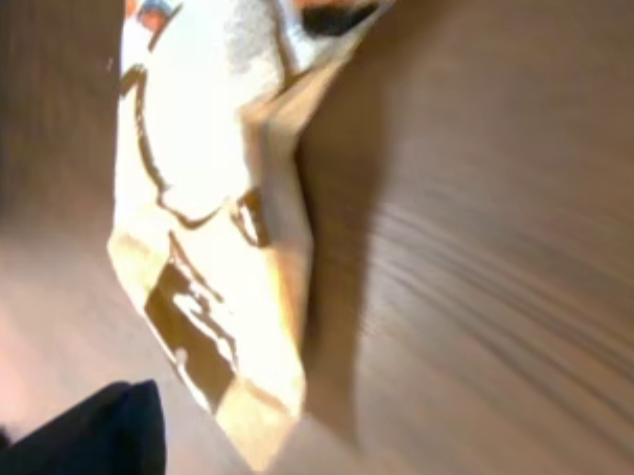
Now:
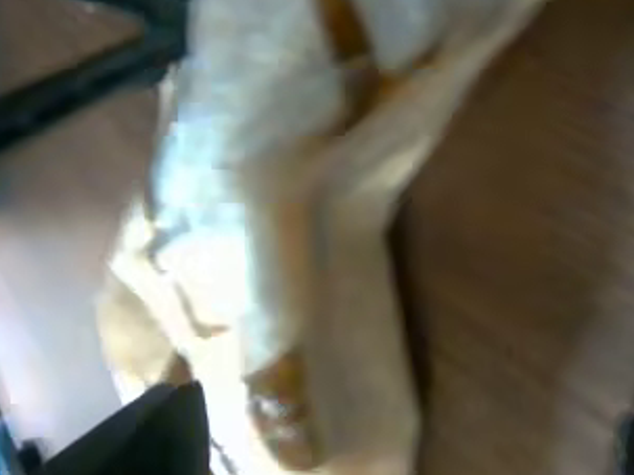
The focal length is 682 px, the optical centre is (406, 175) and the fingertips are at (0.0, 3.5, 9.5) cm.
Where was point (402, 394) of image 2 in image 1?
[303, 224]
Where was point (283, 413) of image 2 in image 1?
[252, 217]
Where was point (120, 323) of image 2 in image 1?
[126, 254]
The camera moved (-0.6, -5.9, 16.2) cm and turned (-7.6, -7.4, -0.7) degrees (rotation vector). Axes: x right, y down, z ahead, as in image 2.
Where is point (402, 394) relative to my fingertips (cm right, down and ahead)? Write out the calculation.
Match in image 1: (303, 224)
Lens distortion: small
Without the rotation = (303, 224) rotated by (7.6, 7.4, 0.7) degrees = (392, 133)
Disparity in y = 133 - 394 = -261 px
Pixels from centre = 133 - 175 = -42 px
Depth = (focal length * move down - pixels from centre * move ahead) / disparity = (682 * (-5.9) - (-42) * 16.2) / (-261) = (-4023.8 - (-680.4)) / (-261) = -3343.4 / (-261) = 12.8 cm
Right of the camera = (x - centre x) * depth / focal length = (402 - 406) * 12.8 / 682 = -0.1 cm
Down from the camera = (y - centre y) * depth / focal length = (394 - 175) * 12.8 / 682 = 4.1 cm
From the fingertips = (right, down, depth) - fingertips = (-0.1, 4.1, 12.8) - (0.0, 3.5, 9.5) = (-0.1, 0.6, 3.3) cm
Between the fingers? no
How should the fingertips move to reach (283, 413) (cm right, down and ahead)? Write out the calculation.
Match in image 1: (252, 217)
Lens distortion: small
Without the rotation = (252, 217) rotated by (7.6, 7.4, 0.7) degrees = (343, 125)
Disparity in y = 125 - 413 = -288 px
Pixels from centre = 125 - 175 = -50 px
Depth = (focal length * move down - pixels from centre * move ahead) / disparity = (682 * (-5.9) - (-50) * 16.2) / (-288) = (-4023.8 - (-810)) / (-288) = -3213.8 / (-288) = 11.2 cm
Right of the camera = (x - centre x) * depth / focal length = (283 - 406) * 11.2 / 682 = -2.0 cm
Down from the camera = (y - centre y) * depth / focal length = (413 - 175) * 11.2 / 682 = 3.9 cm
From the fingertips = (right, down, depth) - fingertips = (-2.0, 3.9, 11.2) - (0.0, 3.5, 9.5) = (-2.0, 0.4, 1.7) cm
Between the fingers? maybe
